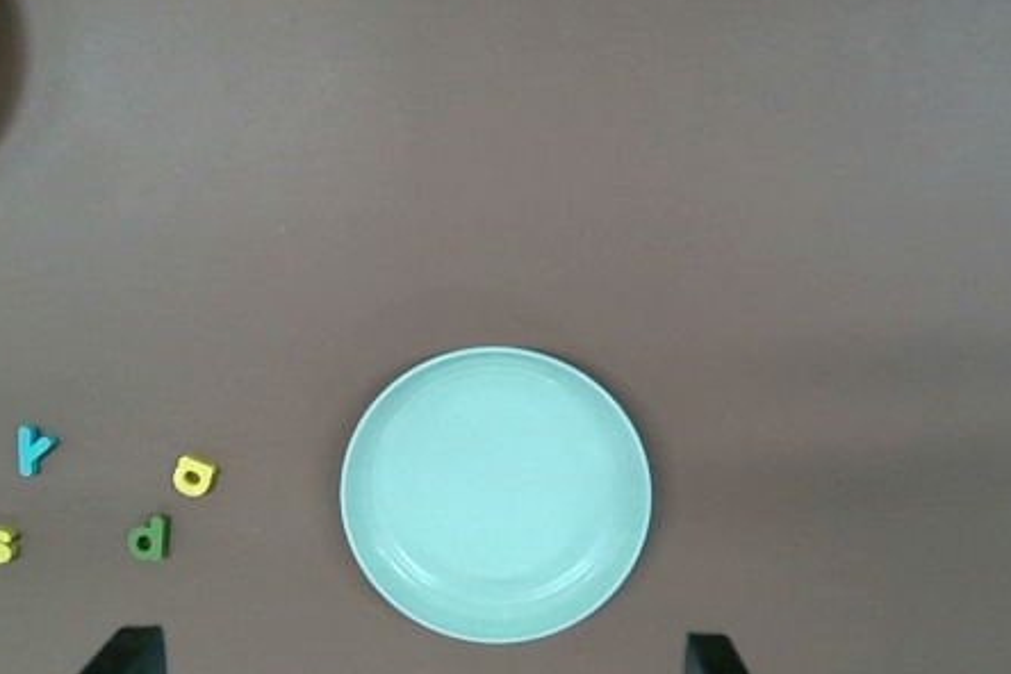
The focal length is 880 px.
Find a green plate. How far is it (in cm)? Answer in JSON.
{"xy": [497, 492], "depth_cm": 58.4}
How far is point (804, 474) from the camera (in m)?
0.577
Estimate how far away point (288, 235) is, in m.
0.568
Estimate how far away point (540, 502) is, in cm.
58.3
